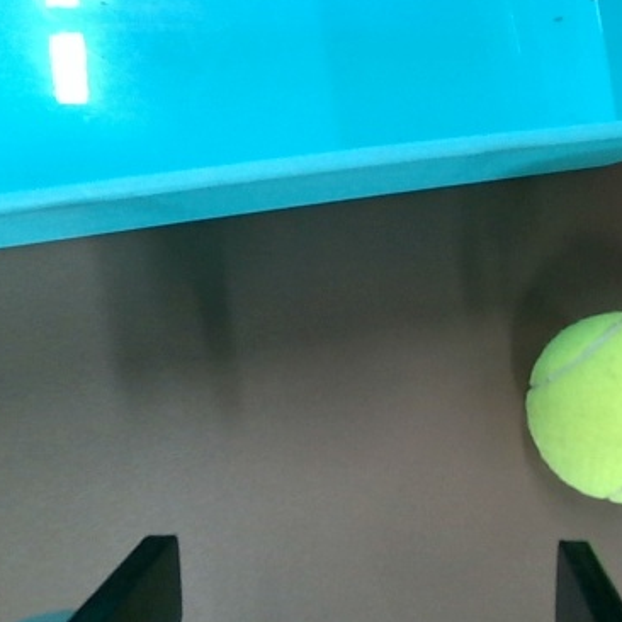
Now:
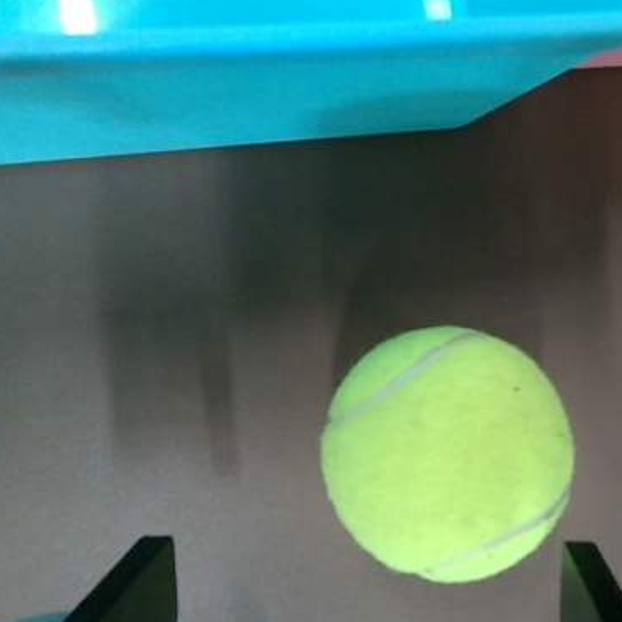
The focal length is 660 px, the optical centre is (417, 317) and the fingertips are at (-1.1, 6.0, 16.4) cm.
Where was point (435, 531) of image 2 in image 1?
out of view
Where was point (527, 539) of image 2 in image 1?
out of view
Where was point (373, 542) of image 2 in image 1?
[580, 467]
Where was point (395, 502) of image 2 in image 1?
[599, 433]
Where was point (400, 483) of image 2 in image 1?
[602, 418]
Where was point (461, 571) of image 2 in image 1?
out of view
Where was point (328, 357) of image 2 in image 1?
[507, 336]
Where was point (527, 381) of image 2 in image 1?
out of view
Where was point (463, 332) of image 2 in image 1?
out of view
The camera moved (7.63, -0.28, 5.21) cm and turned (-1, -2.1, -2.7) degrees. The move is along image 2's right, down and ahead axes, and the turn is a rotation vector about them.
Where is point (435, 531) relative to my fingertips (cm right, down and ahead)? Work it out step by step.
Match in image 1: out of view, so can't triangulate
Depth ≈ 15.1 cm
Right of the camera = (x − centre x) × depth ÷ focal length = (435 − 417) × 15.1 ÷ 660 = 0.4 cm
Down from the camera = (y − centre y) × depth ÷ focal length = (531 − 317) × 15.1 ÷ 660 = 4.9 cm
Offset = (right, down, depth) − fingertips = (0.4, 4.9, 15.1) − (-1.1, 6.0, 16.4) = (1.5, -1.1, -1.3) cm
If I closed now, would that point be between the fingertips? maybe
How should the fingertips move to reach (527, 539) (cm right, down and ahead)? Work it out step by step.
Match in image 1: out of view, so can't triangulate
Depth ≈ 15.7 cm
Right of the camera = (x − centre x) × depth ÷ focal length = (527 − 417) × 15.7 ÷ 660 = 2.6 cm
Down from the camera = (y − centre y) × depth ÷ focal length = (539 − 317) × 15.7 ÷ 660 = 5.3 cm
Offset = (right, down, depth) − fingertips = (2.6, 5.3, 15.7) − (-1.1, 6.0, 16.4) = (3.7, -0.7, -0.7) cm
If I closed now, would that point be between the fingertips? maybe
